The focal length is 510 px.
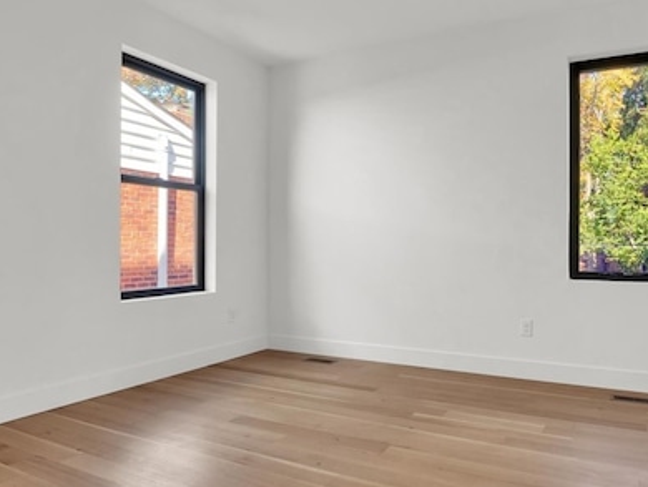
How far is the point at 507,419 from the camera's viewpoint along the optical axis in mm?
2749

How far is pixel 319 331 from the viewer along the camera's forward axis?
15.1 ft

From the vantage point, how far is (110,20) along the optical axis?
142 inches

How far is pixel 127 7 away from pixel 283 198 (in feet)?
6.27

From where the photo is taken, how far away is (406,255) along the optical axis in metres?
4.13

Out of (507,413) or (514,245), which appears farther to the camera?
(514,245)

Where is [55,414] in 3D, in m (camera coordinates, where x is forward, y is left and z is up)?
(3.15, 1.50, -0.98)

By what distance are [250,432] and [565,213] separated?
251 cm

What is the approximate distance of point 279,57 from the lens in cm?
468

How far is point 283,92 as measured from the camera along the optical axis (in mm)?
4872

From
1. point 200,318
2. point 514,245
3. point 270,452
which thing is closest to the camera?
point 270,452

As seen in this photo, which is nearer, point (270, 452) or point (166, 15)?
point (270, 452)

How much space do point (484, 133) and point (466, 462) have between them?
2457mm

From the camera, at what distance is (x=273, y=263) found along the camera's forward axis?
16.2 feet

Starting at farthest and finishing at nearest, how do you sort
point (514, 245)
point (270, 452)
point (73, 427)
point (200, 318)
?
1. point (200, 318)
2. point (514, 245)
3. point (73, 427)
4. point (270, 452)

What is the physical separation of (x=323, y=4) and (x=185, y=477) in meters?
3.04

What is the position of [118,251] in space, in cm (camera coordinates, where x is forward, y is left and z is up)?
(366, 135, -6)

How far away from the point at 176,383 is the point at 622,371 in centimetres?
310

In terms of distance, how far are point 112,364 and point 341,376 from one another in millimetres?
1549

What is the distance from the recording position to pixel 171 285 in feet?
13.9

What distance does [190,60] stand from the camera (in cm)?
417

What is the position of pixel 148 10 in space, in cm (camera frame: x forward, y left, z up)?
(386, 121, 165)
